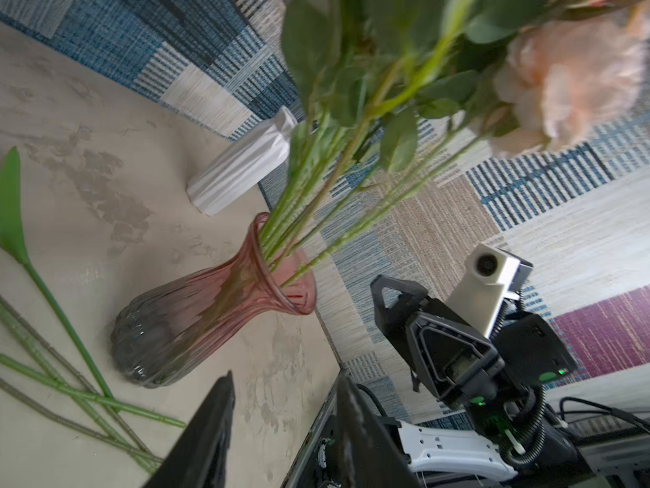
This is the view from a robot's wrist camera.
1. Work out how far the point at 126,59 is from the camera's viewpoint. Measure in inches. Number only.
17.9
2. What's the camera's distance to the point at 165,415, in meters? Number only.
0.293
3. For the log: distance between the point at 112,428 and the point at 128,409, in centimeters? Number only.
1.9
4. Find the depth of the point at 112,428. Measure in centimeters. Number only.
24.1
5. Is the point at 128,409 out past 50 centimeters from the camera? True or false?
False
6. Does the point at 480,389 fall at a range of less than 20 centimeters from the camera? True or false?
False
